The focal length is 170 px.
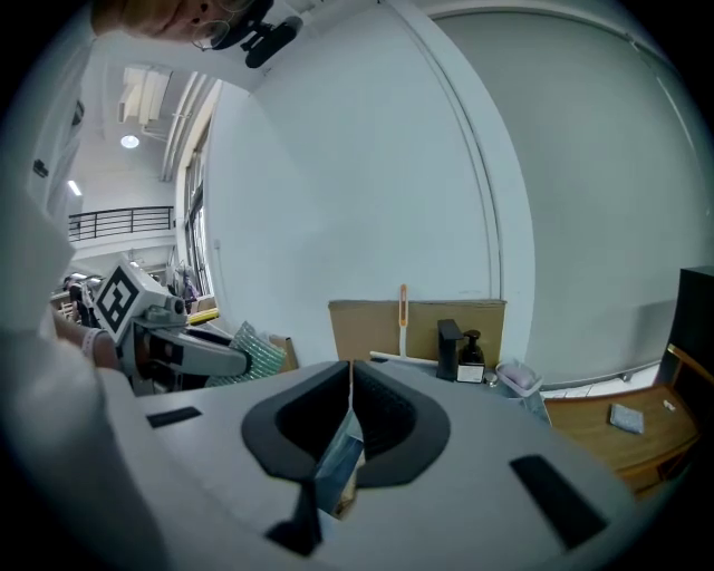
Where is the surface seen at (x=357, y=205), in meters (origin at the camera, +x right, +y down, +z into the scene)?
(0.002, -0.269, 0.558)

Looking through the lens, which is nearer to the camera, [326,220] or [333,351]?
[326,220]

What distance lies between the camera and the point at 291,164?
2.215 ft

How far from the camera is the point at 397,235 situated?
1.675 ft

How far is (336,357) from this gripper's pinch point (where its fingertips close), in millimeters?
694

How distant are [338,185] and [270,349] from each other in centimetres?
60.5

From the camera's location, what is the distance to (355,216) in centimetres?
56.9

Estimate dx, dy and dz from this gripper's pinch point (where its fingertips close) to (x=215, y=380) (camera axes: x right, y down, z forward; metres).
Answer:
(-0.132, 0.044, 0.016)

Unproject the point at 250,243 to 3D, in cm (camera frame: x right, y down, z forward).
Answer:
(-67.3, -24.6, 94.4)

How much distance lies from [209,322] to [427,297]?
6.612 ft

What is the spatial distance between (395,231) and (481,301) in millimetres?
326

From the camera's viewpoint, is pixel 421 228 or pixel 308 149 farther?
pixel 308 149

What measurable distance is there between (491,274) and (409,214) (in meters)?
0.294

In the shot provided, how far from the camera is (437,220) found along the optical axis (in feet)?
1.457

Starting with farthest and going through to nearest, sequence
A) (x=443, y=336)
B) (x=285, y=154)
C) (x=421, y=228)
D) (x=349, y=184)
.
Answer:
(x=285, y=154) > (x=349, y=184) > (x=421, y=228) > (x=443, y=336)

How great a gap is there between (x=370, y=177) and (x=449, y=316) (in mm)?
506

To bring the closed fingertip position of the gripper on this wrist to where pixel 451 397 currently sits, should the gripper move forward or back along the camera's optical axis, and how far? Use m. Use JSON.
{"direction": "back", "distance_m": 0.048}

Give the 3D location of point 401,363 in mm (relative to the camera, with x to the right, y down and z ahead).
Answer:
(143, 262, 508)

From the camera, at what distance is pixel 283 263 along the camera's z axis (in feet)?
2.622

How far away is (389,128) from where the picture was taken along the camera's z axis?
44.5 cm

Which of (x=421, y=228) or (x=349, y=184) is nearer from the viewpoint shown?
(x=421, y=228)

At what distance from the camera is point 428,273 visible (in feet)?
1.585

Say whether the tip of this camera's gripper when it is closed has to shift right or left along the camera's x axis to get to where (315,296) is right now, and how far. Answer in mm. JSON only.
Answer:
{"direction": "left", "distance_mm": 178}

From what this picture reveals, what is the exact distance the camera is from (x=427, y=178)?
0.432m

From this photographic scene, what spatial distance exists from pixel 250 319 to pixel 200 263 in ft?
8.157

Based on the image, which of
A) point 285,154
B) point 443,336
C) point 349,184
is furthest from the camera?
point 285,154

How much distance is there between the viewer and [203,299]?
1747 mm
